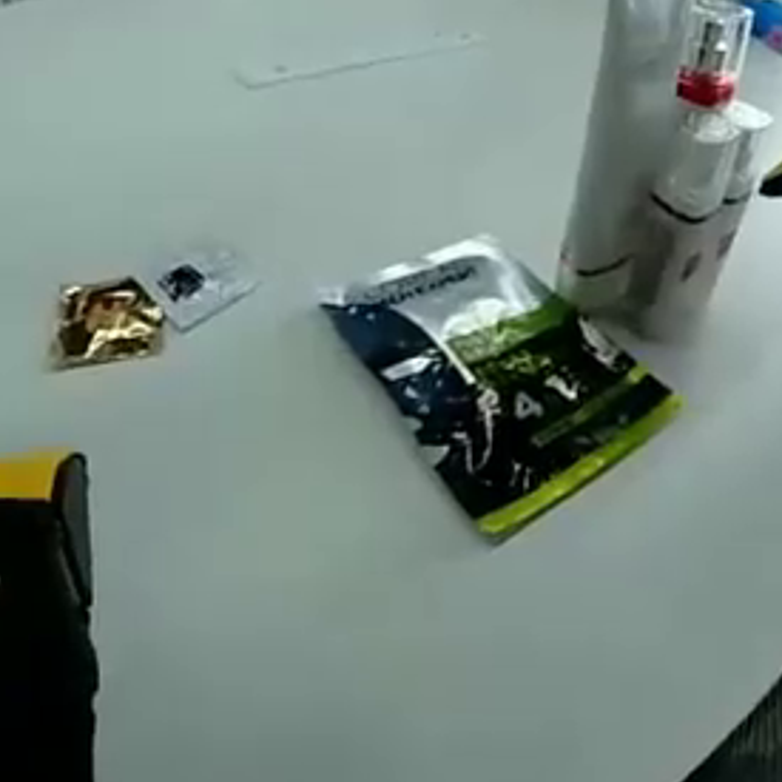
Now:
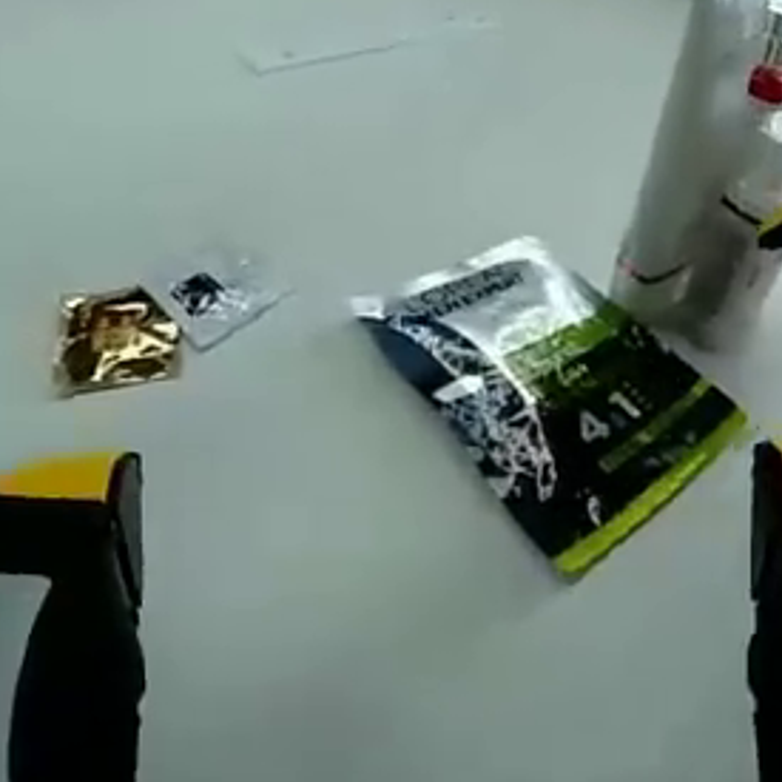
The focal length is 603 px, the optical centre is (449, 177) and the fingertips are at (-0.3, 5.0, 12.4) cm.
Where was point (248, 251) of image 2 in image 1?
[228, 246]
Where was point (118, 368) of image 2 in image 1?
[106, 346]
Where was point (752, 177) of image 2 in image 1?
[678, 175]
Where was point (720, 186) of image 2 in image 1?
[649, 184]
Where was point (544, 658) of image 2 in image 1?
[465, 613]
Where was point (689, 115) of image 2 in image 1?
[614, 118]
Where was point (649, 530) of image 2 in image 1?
[575, 501]
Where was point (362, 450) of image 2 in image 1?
[316, 420]
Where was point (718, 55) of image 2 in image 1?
[638, 61]
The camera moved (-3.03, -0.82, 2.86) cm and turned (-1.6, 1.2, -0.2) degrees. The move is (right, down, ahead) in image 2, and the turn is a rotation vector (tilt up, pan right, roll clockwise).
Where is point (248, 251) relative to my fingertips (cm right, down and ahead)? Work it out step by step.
Match in image 1: (228, 246)
Lens distortion: too large to triangulate
Estimated depth: about 31.4 cm
Right of the camera: about -10.9 cm
Down from the camera: about 4.0 cm
From the fingertips = (right, down, depth) - fingertips = (-10.9, 4.0, 31.4) - (-0.3, 5.0, 12.4) = (-10.6, -1.0, 19.0) cm
Would the fingertips close on that exact spot? no
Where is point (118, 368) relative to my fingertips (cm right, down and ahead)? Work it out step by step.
Match in image 1: (106, 346)
Lens distortion: significant, but it mostly cancels in the depth
Without the rotation = (106, 346) rotated by (1.6, -1.2, 0.2) degrees = (91, 329)
Parallax in y = 329 - 368 = -39 px
Pixels from centre = 329 - 177 = 152 px
Depth = (focal length * move down - pixels from centre * move ahead) / parallax = (603 * (-0.82) - 152 * 2.86) / (-39) = (-494.46 - 434.72) / (-39) = -929.18 / (-39) = 23.8 cm
Right of the camera: about -15.3 cm
Down from the camera: about 8.8 cm
From the fingertips = (right, down, depth) - fingertips = (-15.3, 8.8, 23.8) - (-0.3, 5.0, 12.4) = (-15.0, 3.8, 11.4) cm
Would the fingertips close on that exact spot? no
